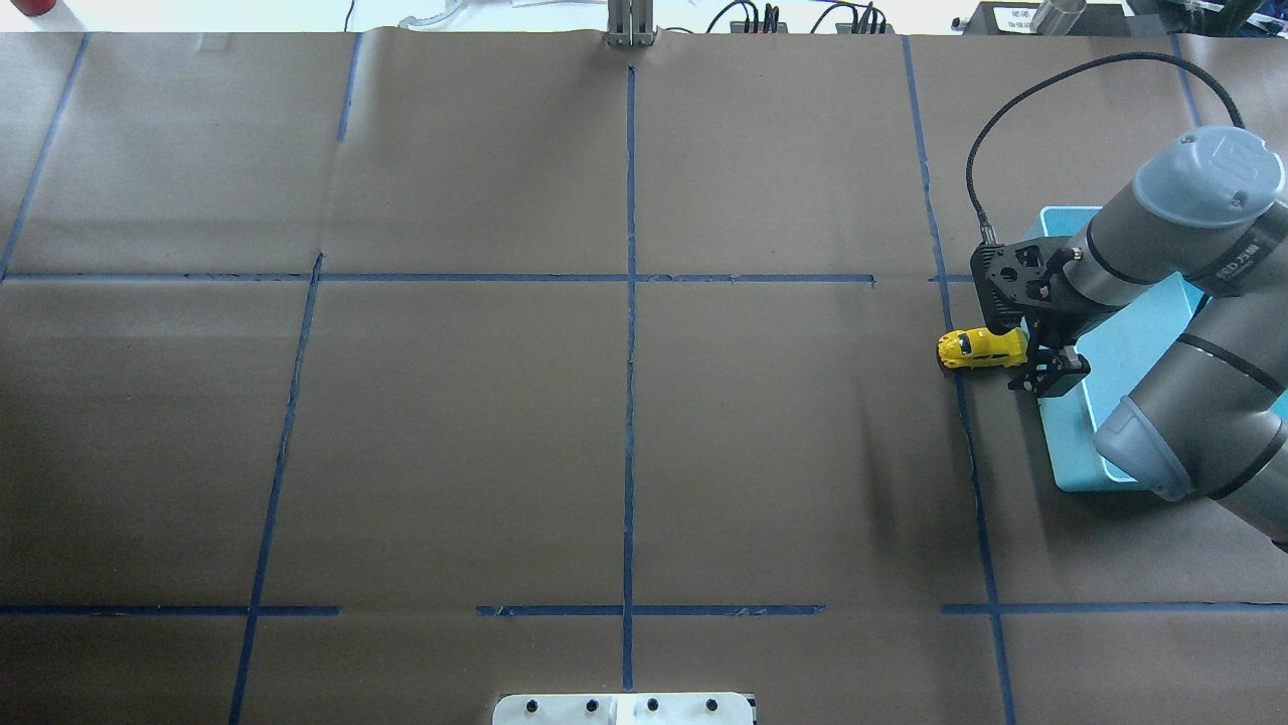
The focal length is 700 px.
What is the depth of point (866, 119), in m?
0.986
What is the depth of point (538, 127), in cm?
97.7
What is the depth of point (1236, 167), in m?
0.477
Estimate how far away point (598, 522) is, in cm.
79.1
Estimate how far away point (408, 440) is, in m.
0.821
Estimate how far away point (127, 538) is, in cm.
77.5
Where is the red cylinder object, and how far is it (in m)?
(27, 7), 1.161 m
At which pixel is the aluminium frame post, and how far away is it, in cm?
(630, 23), 99.3 cm
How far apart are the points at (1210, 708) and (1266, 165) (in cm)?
57.9
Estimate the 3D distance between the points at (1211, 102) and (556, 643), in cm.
115.6
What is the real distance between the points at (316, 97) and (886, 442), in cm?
89.5
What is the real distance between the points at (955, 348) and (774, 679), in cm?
43.2
